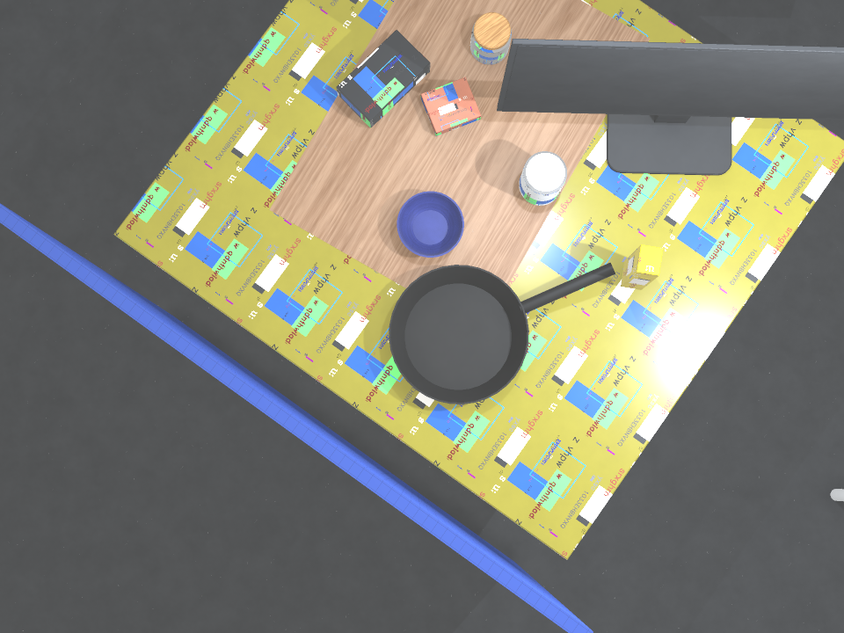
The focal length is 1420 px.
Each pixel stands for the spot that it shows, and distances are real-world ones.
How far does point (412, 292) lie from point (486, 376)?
19.4cm

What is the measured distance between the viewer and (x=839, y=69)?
2119 mm

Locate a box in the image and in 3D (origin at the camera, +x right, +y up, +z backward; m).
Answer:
(383, 78), at (-0.066, 0.412, -2.464)

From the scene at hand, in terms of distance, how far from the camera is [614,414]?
96.84 inches

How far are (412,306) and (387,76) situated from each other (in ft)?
1.31

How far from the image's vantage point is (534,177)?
2.39 metres

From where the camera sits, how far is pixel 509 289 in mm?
2438

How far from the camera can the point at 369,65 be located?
246.6cm

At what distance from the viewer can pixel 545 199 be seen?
2436 mm

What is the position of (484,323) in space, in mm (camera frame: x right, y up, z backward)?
(109, -13, -2471)

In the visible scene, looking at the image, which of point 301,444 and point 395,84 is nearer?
point 395,84

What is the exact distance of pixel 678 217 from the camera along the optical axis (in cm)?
249.8

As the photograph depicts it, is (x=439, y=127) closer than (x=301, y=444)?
Yes

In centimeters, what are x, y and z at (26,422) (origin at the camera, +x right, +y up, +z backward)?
(-92.7, -24.9, -333.5)

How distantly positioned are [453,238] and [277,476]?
1067 millimetres

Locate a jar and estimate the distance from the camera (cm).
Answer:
(491,38), 243.0 cm

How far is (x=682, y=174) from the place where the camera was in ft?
8.21

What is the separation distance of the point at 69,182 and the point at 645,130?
1.53 m

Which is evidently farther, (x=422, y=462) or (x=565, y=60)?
(x=422, y=462)
